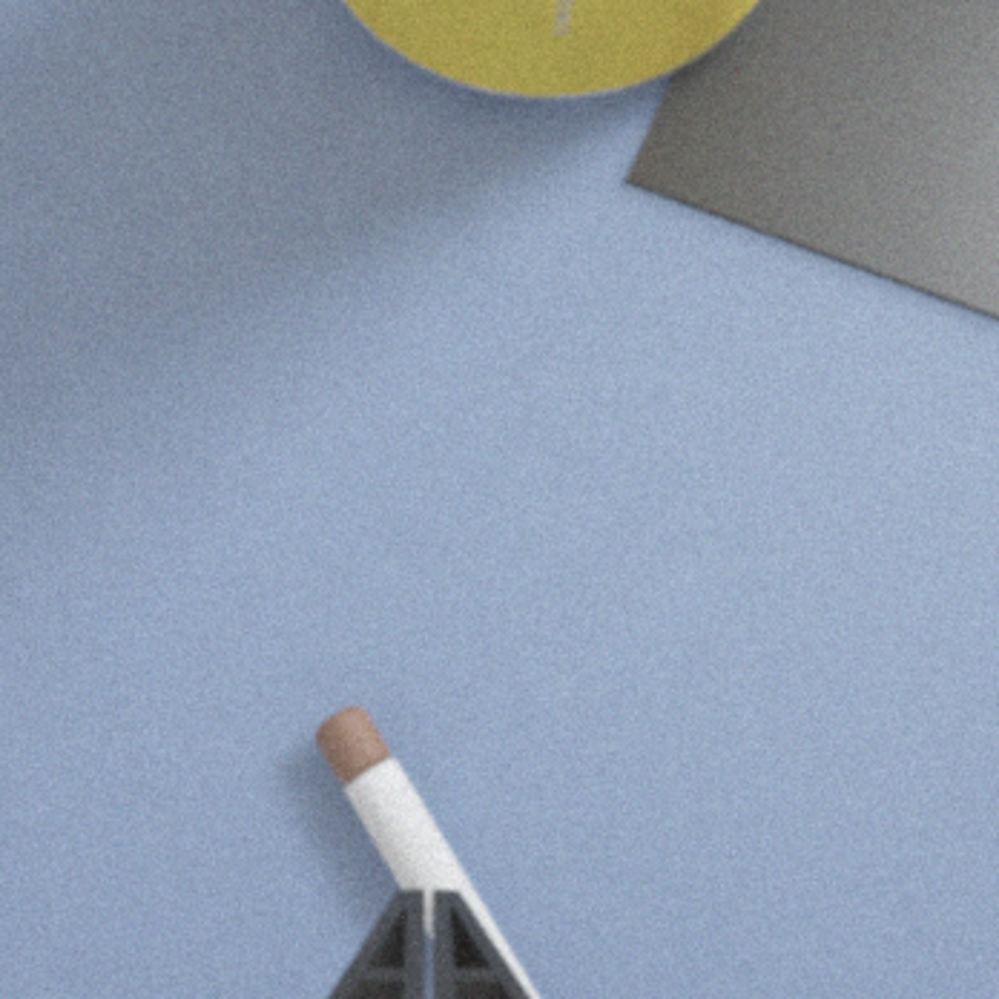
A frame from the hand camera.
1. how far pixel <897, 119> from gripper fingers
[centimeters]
13.7cm
